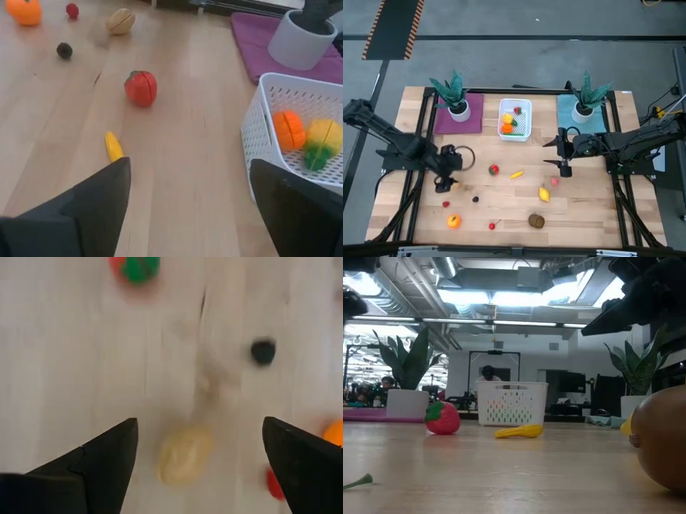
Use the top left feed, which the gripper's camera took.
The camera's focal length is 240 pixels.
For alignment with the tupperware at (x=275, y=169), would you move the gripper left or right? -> right
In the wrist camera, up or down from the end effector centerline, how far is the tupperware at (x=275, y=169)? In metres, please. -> up 0.010 meters
